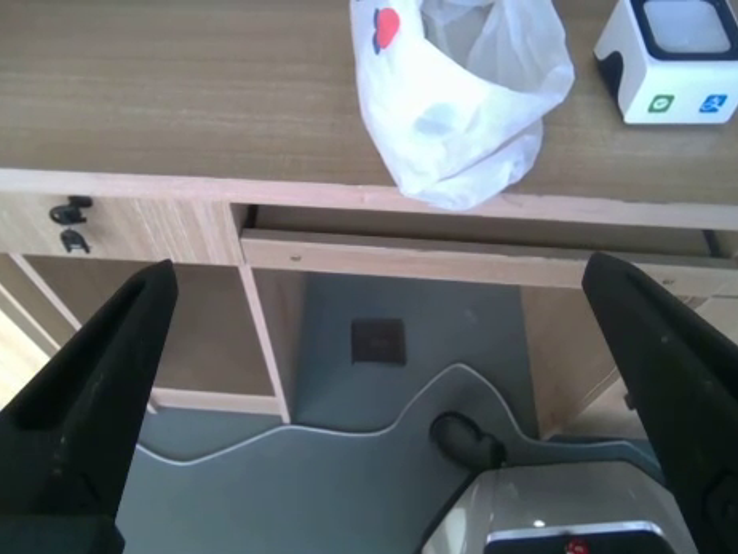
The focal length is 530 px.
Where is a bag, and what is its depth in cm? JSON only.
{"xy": [459, 146], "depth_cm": 38.1}
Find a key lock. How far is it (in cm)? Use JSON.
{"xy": [64, 214], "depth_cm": 49.5}
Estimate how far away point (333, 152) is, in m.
0.472
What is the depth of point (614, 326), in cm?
11.9
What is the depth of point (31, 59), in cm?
55.1
